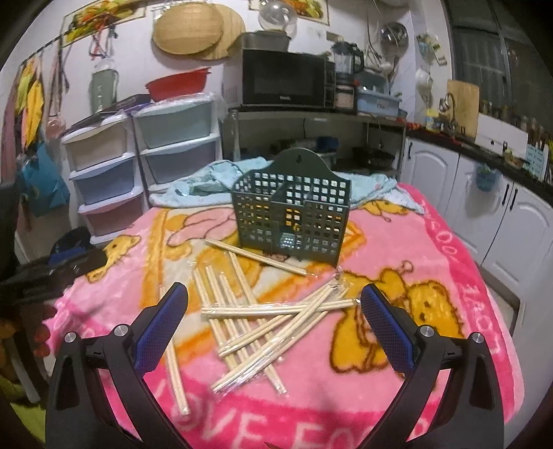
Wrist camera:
(1) From this vantage point, how far off is the spot at (269, 172) in mm? Reply in plain English.
Solution: In this image, the depth of the spot at (269, 172) is roughly 357 millimeters.
(2) What distance separates the spot at (421, 296) from the camera in mm? Reply in plain English.
Solution: The spot at (421, 296) is at a depth of 254 millimeters.
(3) The green basket at (294, 214) closer than the spot at (209, 386)? (yes/no)
Solution: No
